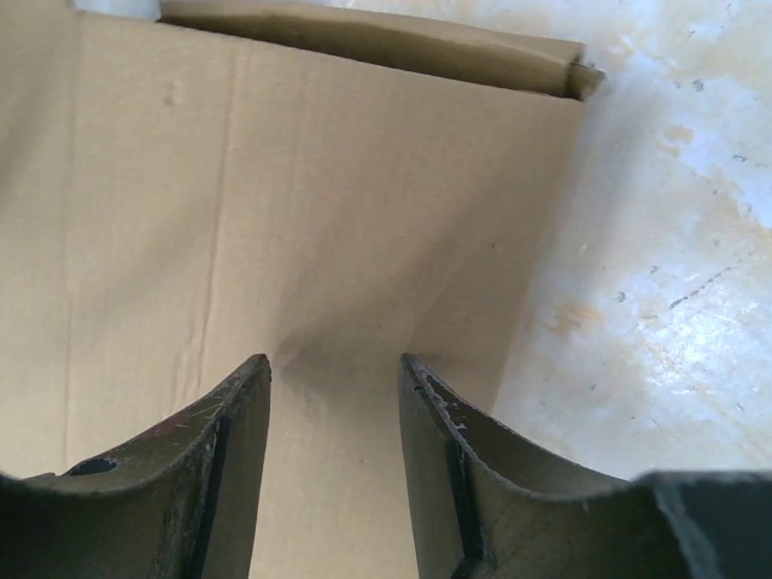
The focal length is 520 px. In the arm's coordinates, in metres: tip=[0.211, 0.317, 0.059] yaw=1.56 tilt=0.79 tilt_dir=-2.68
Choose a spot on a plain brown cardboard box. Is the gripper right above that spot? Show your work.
Plain brown cardboard box: at (252, 196)
Going straight down, the gripper lands at: (347, 355)
Gap right in the image ≈ -0.024 m
Gap up in the image ≈ 0.047 m
Image right, in the arm's axes = (cos(yaw), sin(yaw)) = (cos(1.56), sin(1.56)) = (0.011, 1.000)
Image up, in the arm's axes = (-sin(yaw), cos(yaw)) = (-1.000, 0.011)
Move = gap right × image right + gap up × image up = -0.024 × (0.011, 1.000) + 0.047 × (-1.000, 0.011) = (-0.047, -0.023) m
New position = tip + move = (0.211, 0.317) + (-0.047, -0.023) = (0.164, 0.294) m
Length of the move = √((-0.047)² + (-0.023)²) = 0.052 m
Lined up (within 0.02 m)? 0.052 ≥ 0.02, so no
